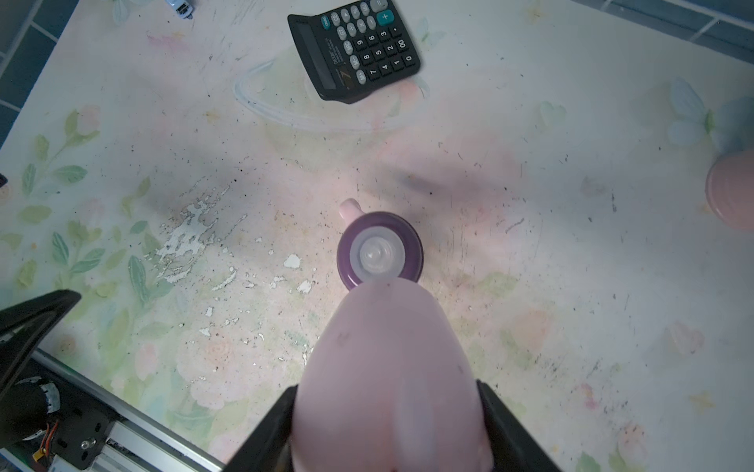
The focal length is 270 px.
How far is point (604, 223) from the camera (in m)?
0.33
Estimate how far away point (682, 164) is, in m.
0.34
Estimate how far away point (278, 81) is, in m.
0.38
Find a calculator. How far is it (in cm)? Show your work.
Position in the image: (354, 46)
Opposite edges: (304, 66), (404, 23)
Apparent size = √((404 − 304)² + (66 − 23)²) = 109 px
Physical size ≈ 14.8 cm
Depth = focal length × physical size / apparent size = 270 × 14.8 / 109 = 36.7 cm
